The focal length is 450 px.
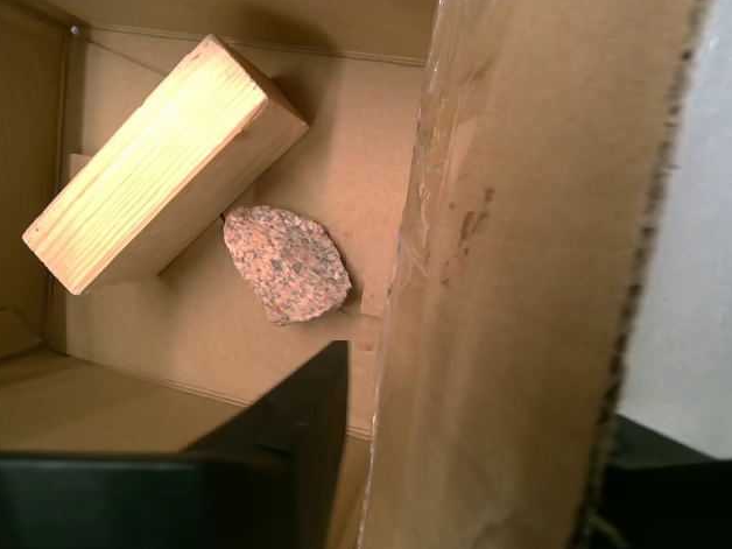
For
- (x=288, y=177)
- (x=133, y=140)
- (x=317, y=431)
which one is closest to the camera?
(x=317, y=431)

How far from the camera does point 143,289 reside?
266mm

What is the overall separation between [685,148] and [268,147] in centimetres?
19.4

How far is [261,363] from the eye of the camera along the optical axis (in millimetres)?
256

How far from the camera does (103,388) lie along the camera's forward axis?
25.1cm

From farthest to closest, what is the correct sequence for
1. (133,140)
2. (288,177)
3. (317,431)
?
(288,177)
(133,140)
(317,431)

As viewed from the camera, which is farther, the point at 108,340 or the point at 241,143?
the point at 108,340

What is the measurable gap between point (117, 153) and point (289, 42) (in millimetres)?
101

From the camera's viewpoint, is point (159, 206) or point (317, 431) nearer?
point (317, 431)

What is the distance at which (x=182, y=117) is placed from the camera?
0.184 meters

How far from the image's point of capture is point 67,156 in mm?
267

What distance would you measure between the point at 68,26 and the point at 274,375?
228 millimetres

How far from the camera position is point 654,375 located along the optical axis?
215 mm

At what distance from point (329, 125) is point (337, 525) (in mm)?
184

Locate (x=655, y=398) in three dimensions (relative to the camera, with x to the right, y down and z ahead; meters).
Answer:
(0.141, 0.060, 0.216)

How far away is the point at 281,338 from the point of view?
0.251 metres

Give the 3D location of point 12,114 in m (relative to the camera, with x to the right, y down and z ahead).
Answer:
(-0.184, -0.083, 0.237)

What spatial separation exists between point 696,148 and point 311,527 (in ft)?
0.754

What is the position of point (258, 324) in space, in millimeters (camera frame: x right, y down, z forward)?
(-60, 28, 253)

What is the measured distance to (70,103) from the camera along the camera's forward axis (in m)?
0.264

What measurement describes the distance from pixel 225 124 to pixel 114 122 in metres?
0.121

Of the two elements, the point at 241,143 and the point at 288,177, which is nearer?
the point at 241,143

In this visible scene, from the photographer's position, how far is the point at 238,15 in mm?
206
